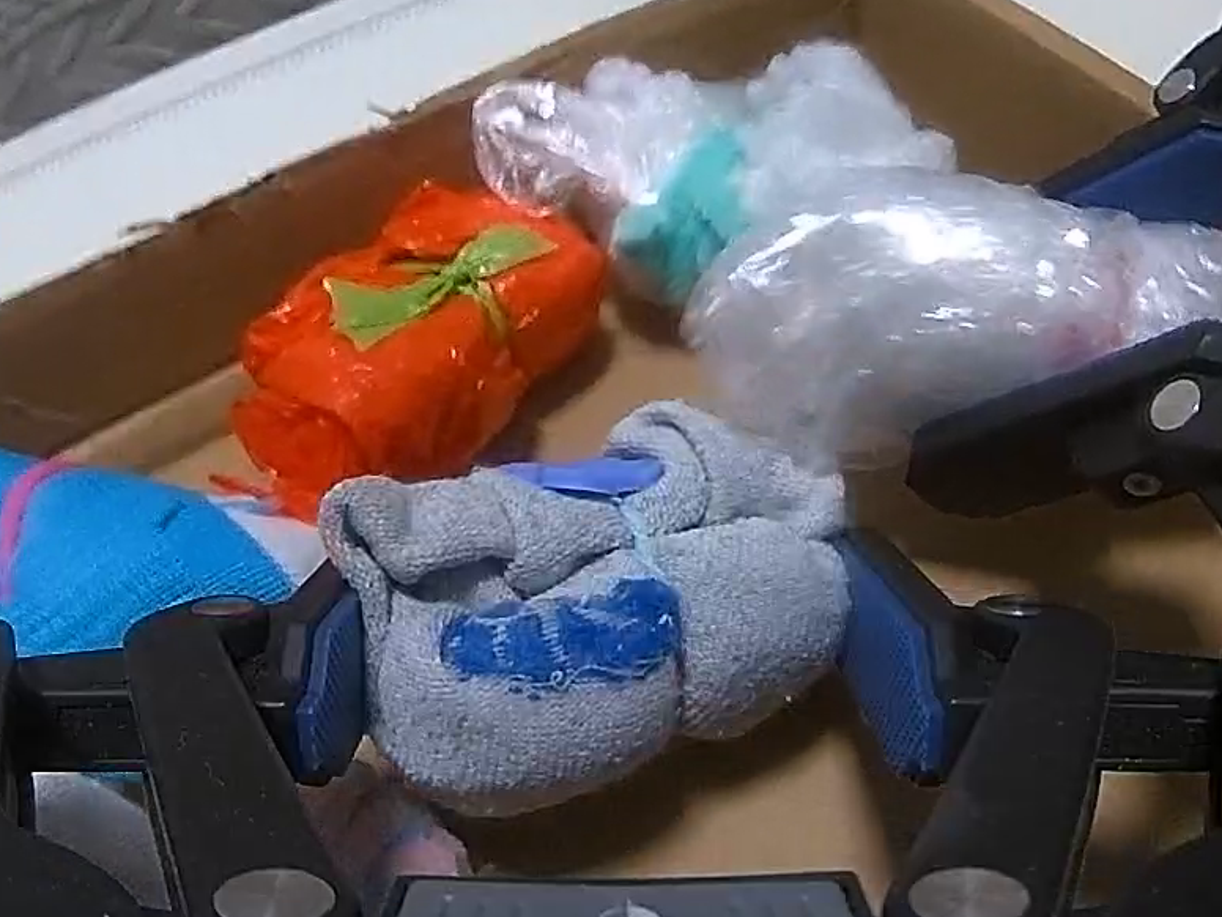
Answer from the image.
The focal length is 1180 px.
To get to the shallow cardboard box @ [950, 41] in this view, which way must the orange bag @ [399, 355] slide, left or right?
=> Right.
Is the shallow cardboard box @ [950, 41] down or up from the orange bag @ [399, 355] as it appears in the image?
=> Up.
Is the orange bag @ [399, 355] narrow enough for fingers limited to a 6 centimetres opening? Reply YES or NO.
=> YES.
